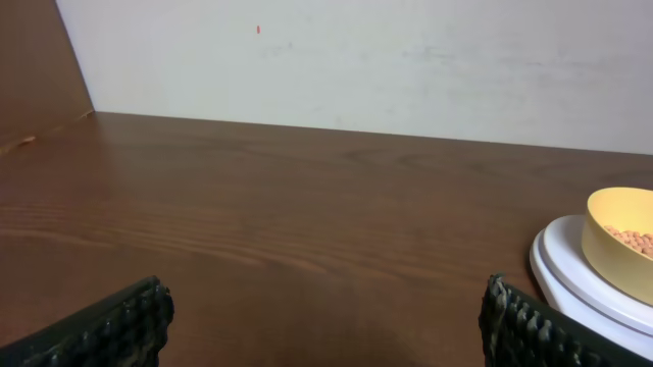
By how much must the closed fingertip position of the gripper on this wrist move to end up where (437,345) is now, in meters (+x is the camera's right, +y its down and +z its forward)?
(0.086, 0.094, 0.164)

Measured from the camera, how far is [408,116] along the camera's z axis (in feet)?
1.954

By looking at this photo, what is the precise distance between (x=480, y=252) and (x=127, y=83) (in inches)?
26.26

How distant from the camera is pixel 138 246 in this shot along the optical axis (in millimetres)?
343

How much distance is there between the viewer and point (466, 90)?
1.838 ft

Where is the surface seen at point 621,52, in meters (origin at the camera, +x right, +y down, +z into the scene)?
(0.451, -0.202, 0.506)

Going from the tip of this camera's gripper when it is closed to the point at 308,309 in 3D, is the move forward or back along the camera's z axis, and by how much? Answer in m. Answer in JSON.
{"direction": "forward", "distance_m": 0.190}

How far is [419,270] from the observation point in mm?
325

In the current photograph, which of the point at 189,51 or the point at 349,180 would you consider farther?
the point at 189,51

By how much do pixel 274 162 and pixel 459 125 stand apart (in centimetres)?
33.7

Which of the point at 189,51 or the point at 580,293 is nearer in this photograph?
the point at 580,293

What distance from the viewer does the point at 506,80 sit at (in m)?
0.544

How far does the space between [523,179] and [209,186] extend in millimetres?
443

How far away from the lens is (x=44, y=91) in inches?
22.15

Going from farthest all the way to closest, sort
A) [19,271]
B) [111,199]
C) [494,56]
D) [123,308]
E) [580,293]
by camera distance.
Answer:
[494,56] > [111,199] > [19,271] > [580,293] > [123,308]

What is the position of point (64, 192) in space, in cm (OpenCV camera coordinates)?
(-34.0, 1.1, 42.1)

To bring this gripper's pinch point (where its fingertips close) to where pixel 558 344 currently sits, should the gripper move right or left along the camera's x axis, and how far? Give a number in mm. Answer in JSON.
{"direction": "right", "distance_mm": 49}

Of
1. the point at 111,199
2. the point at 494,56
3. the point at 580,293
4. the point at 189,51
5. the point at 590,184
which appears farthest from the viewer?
the point at 189,51

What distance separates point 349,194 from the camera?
43.5 centimetres

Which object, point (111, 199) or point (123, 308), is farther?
point (111, 199)

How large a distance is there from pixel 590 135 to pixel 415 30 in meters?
0.363

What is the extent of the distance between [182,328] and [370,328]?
153mm

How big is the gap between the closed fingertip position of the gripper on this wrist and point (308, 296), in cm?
21.3

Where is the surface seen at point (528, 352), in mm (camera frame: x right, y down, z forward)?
(48, 41, 79)

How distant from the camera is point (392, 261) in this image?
0.335m

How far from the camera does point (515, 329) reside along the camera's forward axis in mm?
83

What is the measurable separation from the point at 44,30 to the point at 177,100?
0.229m
